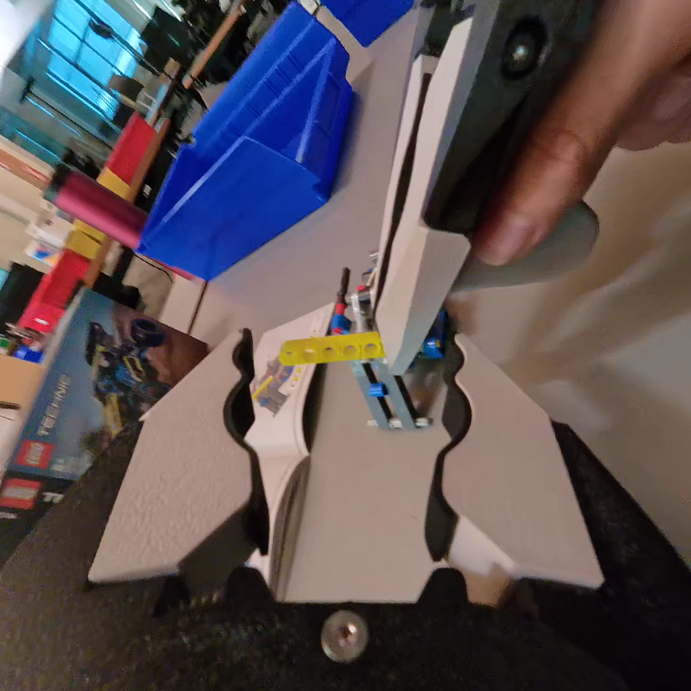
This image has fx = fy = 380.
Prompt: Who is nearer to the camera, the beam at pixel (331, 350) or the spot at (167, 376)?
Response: beam at pixel (331, 350)

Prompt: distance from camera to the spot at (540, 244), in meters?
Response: 0.117

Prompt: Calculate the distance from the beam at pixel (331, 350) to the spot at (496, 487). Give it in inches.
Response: 3.4

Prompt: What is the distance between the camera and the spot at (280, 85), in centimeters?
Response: 51.5

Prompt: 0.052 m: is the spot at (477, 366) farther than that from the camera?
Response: Yes.

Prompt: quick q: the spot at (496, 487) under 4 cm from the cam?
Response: No.

